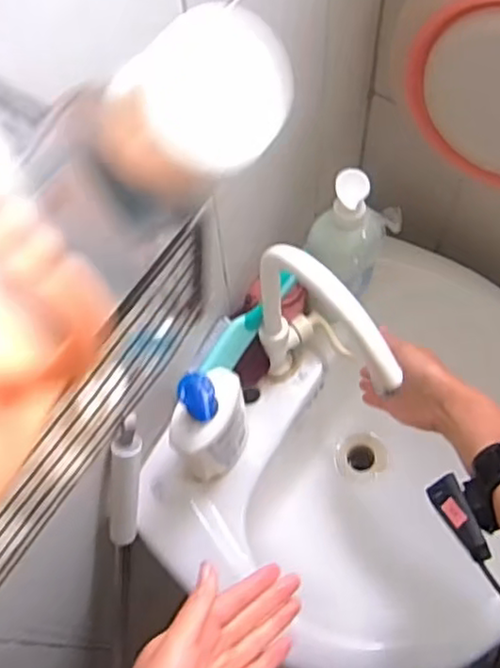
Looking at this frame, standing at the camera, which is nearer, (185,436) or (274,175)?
(185,436)

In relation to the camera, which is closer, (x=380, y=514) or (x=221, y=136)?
(x=221, y=136)

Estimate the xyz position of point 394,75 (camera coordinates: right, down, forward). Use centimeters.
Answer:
(16.3, -29.1, 72.1)

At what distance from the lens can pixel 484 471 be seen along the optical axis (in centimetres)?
50.9

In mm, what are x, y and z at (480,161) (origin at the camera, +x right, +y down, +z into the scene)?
(266, -199, 727)

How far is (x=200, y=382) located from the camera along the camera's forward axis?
0.590m

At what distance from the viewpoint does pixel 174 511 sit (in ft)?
2.361

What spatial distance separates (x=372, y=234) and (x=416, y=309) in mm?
203

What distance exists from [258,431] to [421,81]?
431 mm

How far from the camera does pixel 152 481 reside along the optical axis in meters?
0.732

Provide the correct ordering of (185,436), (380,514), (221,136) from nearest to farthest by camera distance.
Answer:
(221,136) < (185,436) < (380,514)

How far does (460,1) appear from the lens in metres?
0.604

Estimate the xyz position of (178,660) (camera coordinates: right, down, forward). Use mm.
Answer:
(-44, 210, 431)

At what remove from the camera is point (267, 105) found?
0.144 m

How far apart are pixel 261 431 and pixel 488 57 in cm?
47.0

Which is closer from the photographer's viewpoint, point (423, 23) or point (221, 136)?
point (221, 136)

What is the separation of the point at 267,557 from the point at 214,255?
38.3 cm

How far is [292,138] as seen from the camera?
26.11 inches

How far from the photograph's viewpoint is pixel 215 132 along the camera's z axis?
0.141 m

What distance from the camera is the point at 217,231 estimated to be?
2.073 feet

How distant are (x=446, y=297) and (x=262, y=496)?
35.7cm

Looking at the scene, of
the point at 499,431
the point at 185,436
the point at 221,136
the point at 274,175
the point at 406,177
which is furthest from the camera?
the point at 406,177

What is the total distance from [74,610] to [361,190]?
1.848ft
